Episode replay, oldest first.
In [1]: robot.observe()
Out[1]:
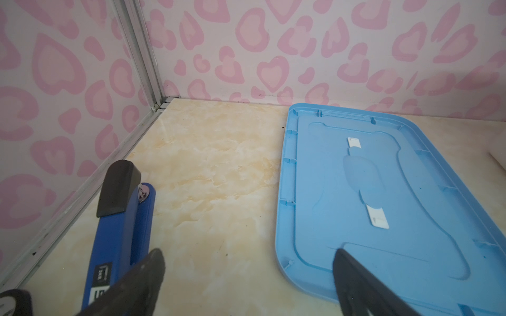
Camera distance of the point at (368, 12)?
about 32.8 centimetres

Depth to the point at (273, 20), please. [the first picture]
about 35.0 centimetres

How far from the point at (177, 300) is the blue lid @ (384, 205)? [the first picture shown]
about 26.1 centimetres

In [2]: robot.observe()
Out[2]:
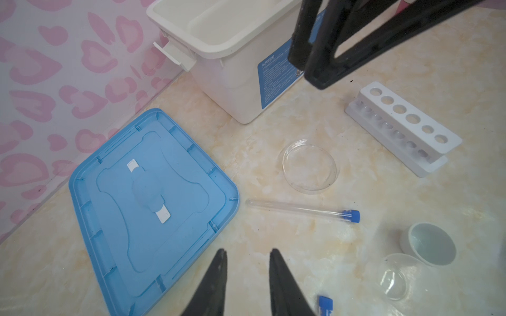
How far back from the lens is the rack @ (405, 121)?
about 25.6 centimetres

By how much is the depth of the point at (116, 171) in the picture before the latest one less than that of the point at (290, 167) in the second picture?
11.9 centimetres

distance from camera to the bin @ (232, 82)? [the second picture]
about 26.8 centimetres

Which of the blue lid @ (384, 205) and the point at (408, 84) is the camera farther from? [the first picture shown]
the point at (408, 84)

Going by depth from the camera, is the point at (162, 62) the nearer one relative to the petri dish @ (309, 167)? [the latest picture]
no

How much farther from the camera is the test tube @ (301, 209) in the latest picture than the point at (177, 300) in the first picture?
11.3 centimetres

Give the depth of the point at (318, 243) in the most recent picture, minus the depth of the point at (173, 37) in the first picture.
-13.6 centimetres

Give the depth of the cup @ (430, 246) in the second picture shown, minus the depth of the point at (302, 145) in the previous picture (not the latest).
-9.9 centimetres

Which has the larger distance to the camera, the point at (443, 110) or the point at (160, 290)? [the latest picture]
the point at (443, 110)

